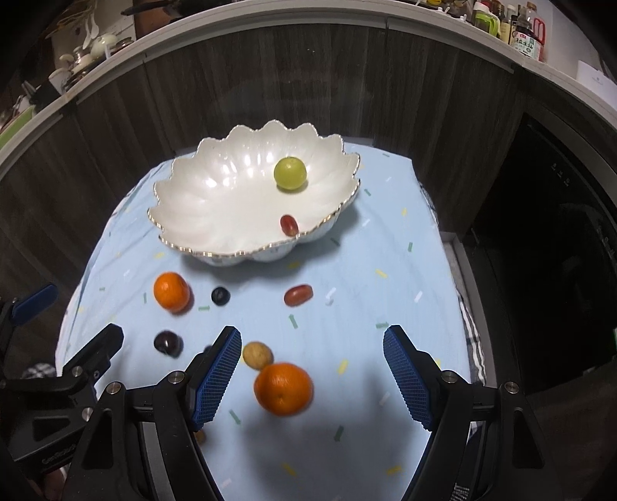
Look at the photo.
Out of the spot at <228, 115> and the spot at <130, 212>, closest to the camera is the spot at <130, 212>.
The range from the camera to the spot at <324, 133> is 54.7 centimetres.
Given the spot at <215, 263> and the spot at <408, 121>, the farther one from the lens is the spot at <408, 121>.
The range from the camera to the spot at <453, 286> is 24.0 centimetres.
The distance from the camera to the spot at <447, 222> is 77.1 centimetres.
